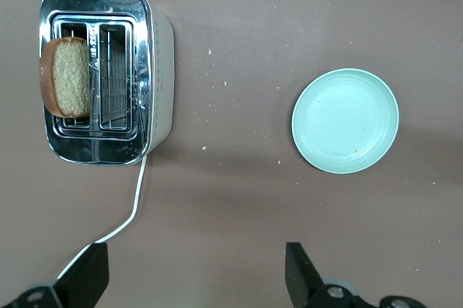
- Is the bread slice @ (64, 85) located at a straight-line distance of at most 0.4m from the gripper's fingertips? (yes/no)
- yes
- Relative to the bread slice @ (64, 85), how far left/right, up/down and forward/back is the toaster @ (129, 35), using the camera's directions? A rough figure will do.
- 0.08m to the right / 0.07m up / 0.01m forward
